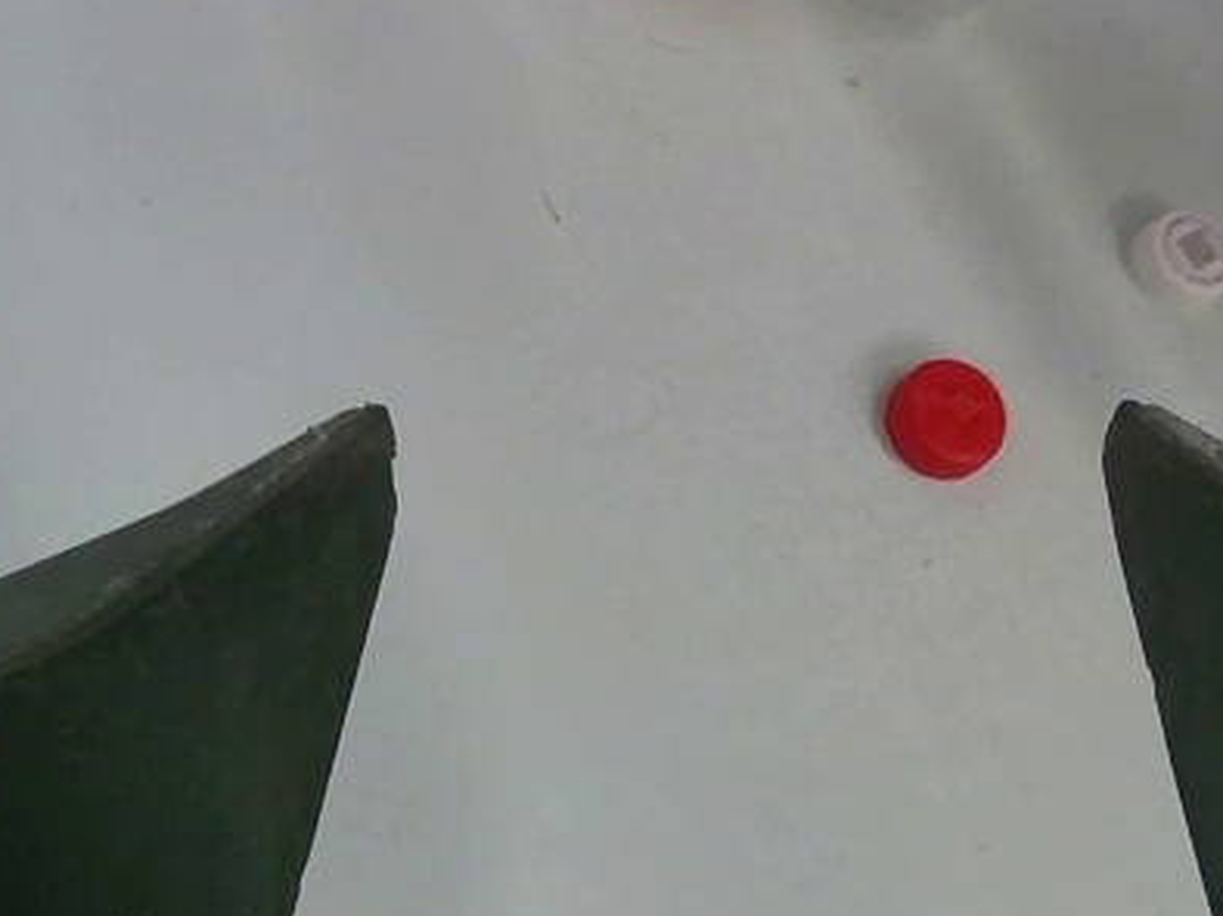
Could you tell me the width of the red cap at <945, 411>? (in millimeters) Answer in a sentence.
The true width of the red cap at <945, 411> is 31 mm.
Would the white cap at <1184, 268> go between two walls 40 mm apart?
Yes
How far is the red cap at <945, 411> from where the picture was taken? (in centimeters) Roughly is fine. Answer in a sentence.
The red cap at <945, 411> lies at roughly 32 cm from the camera.
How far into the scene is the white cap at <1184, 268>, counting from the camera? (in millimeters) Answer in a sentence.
Along the camera's viewing axis, the white cap at <1184, 268> is 362 mm out.
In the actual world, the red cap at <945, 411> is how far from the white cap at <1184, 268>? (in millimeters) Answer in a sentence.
The real-world distance between the red cap at <945, 411> and the white cap at <1184, 268> is approximately 97 mm.
